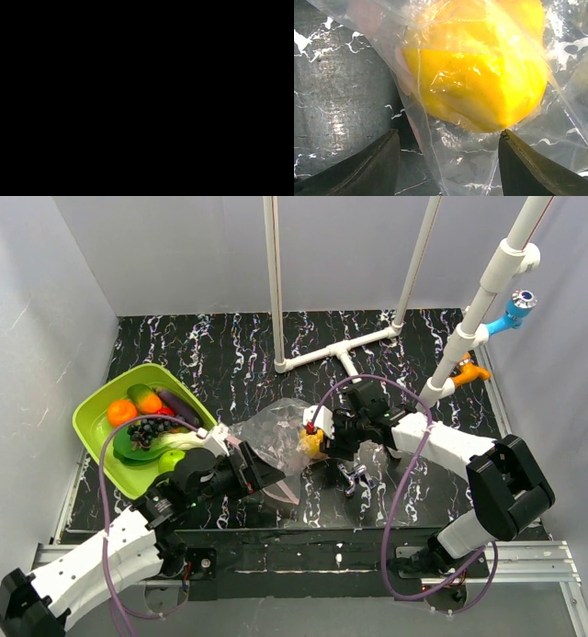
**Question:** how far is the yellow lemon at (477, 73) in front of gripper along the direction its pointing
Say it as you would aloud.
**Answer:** one centimetre

